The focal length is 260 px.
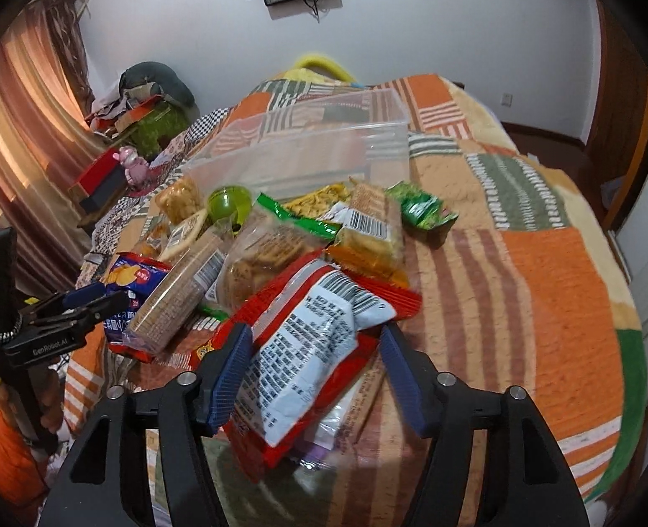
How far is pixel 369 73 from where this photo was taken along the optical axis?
1.20m

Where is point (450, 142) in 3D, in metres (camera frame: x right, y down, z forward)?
(0.158, -0.150, 0.269)

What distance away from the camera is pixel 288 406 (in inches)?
3.53

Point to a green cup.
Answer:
(229, 203)

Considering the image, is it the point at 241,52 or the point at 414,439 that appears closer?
the point at 414,439

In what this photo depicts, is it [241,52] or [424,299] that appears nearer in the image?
[424,299]

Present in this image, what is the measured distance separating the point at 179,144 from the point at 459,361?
127.8 centimetres

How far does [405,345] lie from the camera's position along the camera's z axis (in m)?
0.09

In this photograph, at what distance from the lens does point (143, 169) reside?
87.9cm

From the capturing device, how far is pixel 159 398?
0.207 feet

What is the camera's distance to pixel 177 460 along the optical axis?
1.57 inches

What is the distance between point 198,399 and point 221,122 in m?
0.78

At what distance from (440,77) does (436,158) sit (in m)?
0.48

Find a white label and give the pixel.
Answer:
(308, 344)

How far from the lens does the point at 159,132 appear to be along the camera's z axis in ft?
4.04

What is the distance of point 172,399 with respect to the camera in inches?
2.35

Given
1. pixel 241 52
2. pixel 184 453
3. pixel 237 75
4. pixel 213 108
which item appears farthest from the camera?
pixel 213 108

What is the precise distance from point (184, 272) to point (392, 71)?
1.59 m

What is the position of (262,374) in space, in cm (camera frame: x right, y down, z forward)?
(-2.6, 4.7, 10.0)

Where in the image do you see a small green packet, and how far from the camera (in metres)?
(421, 209), 0.182 metres
